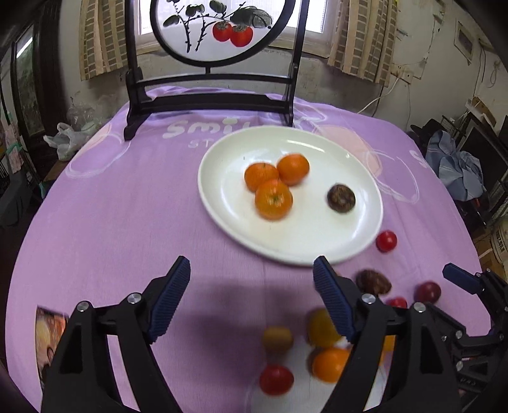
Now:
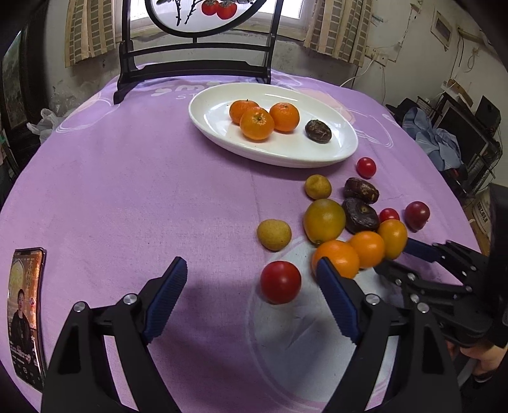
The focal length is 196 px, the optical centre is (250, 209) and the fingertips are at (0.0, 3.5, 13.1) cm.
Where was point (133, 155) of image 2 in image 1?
[142, 229]
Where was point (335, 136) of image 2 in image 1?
[358, 205]
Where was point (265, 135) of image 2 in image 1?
[282, 213]
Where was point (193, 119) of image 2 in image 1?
[202, 197]
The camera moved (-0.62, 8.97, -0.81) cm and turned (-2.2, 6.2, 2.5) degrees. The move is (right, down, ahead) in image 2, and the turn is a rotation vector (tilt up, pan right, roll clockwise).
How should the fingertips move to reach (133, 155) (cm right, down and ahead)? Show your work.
Same point in image 1: (142, 229)
Lens distortion: too large to triangulate
Depth by eye ≈ 20.7 cm
Right of the camera ≈ -14.8 cm
Down from the camera ≈ -6.8 cm
Offset = (right, down, depth) − fingertips = (-14.8, -6.8, 20.7) − (0.0, 3.5, 13.1) = (-14.8, -10.3, 7.6) cm
Is that point where the fingertips would close? no
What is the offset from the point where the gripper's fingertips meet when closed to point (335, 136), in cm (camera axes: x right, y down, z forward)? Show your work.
Same point in image 1: (358, 205)
Lens distortion: too large to triangulate
Depth by eye ≈ 28.0 cm
Right of the camera ≈ 13.6 cm
Down from the camera ≈ -11.8 cm
Offset = (right, down, depth) − fingertips = (13.6, -11.8, 28.0) − (0.0, 3.5, 13.1) = (13.6, -15.3, 14.9) cm
Is that point where the fingertips would close? no
